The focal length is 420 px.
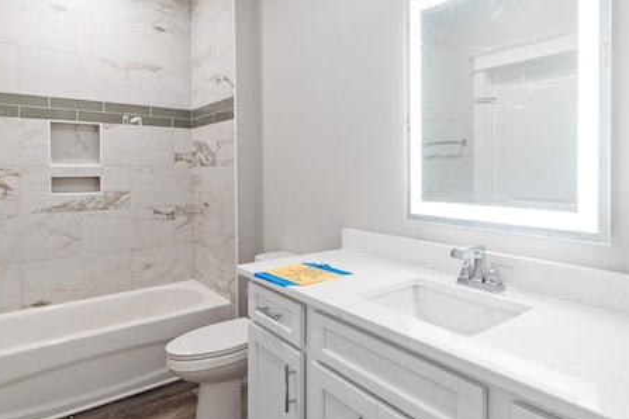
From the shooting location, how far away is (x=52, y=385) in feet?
7.99

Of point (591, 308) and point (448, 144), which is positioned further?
point (448, 144)

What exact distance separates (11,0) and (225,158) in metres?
1.57

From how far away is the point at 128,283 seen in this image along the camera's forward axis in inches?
127

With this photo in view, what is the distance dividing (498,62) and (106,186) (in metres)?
2.74

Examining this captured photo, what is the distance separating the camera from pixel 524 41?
123 cm

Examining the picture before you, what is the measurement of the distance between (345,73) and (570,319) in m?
1.45

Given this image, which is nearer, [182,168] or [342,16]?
[342,16]

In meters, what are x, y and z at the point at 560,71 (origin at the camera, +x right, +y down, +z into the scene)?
(0.74, -0.41, 1.14)

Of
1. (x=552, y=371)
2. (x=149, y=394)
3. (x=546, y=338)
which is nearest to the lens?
(x=552, y=371)

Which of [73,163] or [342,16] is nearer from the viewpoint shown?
[342,16]

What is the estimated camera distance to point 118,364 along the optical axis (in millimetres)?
2600

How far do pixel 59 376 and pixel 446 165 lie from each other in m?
2.28

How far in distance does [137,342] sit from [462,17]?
8.03 feet

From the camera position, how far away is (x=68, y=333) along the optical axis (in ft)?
9.79

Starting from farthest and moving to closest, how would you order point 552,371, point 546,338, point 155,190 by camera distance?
point 155,190
point 546,338
point 552,371

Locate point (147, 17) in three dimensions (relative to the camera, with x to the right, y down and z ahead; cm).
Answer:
(-121, -142, 314)

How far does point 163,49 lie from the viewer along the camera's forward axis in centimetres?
323

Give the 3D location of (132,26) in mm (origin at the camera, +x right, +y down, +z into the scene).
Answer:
(-1288, -1331, 3095)

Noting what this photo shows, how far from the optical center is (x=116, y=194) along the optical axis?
10.3 feet

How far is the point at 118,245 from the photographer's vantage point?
3186mm

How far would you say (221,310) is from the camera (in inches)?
114

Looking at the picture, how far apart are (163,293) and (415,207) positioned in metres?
2.27
